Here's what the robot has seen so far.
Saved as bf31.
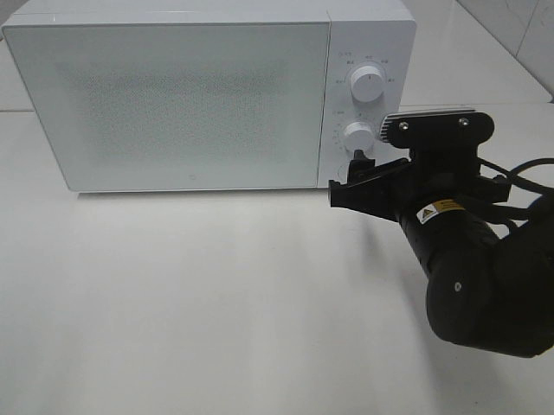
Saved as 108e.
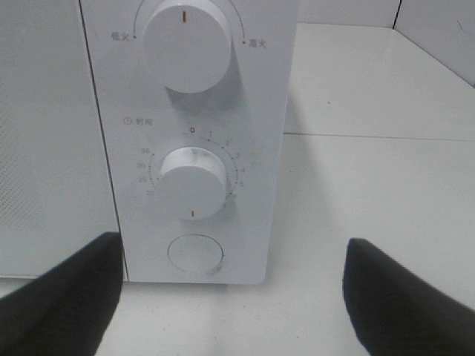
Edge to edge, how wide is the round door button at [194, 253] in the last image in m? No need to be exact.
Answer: 0.04
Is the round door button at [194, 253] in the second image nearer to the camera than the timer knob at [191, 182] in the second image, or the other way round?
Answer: timer knob
